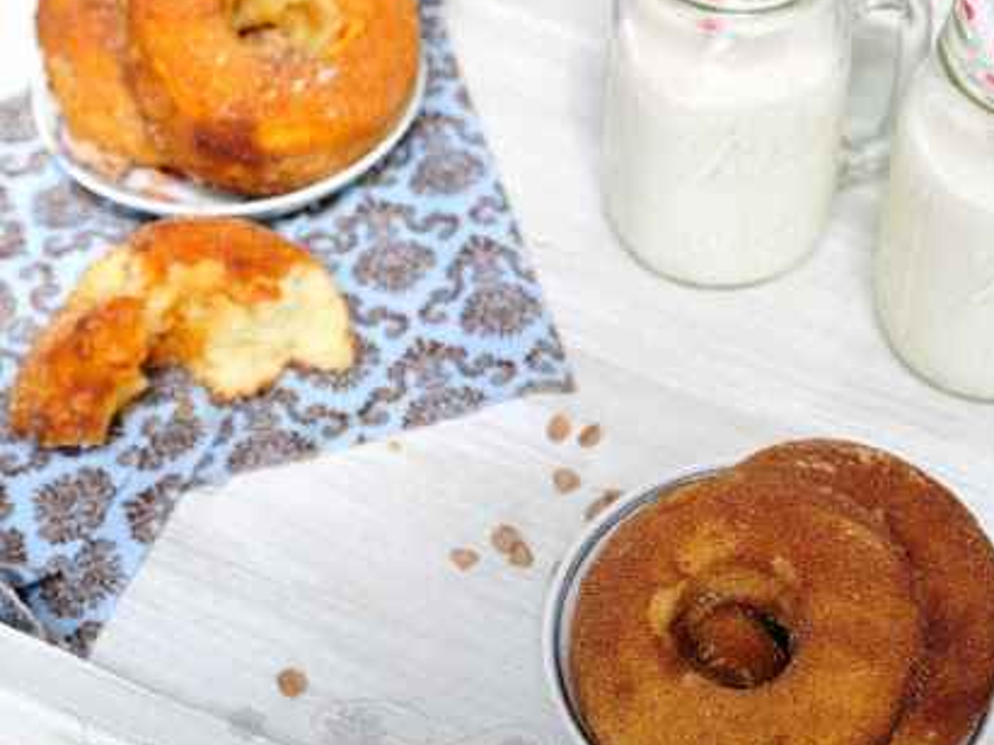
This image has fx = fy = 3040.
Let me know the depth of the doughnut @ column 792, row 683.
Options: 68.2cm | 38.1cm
68.2cm

